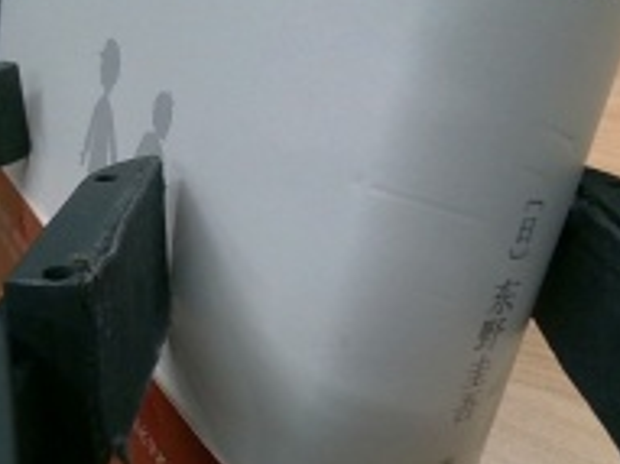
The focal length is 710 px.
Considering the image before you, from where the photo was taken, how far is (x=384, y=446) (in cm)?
7.7

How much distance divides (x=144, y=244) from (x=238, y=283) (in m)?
0.012

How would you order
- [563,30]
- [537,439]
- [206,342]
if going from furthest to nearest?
[537,439] → [206,342] → [563,30]

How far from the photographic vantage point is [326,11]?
0.070 m

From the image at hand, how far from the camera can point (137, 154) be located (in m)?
0.103

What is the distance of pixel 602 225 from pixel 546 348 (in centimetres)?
13.5

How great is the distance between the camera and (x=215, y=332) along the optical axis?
0.288 ft

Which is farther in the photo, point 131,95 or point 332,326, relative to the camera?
point 131,95

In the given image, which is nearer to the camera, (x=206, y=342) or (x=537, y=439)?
(x=206, y=342)

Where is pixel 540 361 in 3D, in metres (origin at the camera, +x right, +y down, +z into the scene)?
(0.065, 0.037, 0.204)

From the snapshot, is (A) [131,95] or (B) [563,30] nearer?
(B) [563,30]

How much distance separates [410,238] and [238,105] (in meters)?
0.028

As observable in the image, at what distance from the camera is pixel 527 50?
0.204 ft

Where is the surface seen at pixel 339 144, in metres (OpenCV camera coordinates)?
(0.003, -0.009, 0.069)

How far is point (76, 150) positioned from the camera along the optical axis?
0.429ft

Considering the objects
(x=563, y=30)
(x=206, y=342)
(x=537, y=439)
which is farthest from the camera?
(x=537, y=439)

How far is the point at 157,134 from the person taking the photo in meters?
0.098

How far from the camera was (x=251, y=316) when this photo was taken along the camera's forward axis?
0.082 metres

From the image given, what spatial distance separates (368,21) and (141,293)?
0.133 feet

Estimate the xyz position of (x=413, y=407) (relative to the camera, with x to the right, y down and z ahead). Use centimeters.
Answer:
(1.1, 1.8, 7.6)

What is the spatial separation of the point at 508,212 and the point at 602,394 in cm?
2.9

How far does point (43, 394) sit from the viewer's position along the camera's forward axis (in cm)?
6.9
